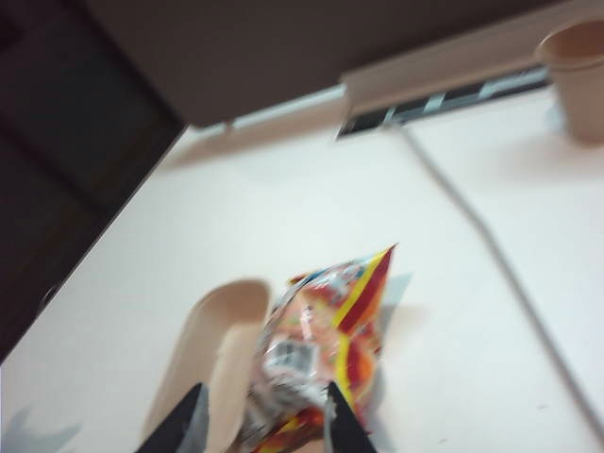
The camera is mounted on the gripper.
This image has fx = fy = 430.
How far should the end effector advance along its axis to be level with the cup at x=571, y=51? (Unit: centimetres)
36.5

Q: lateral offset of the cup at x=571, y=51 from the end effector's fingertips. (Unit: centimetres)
24.5 right

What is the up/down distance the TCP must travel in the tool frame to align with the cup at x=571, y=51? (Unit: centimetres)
1.1 up

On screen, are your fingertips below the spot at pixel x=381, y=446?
no

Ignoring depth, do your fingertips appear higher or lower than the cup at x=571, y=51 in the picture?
lower

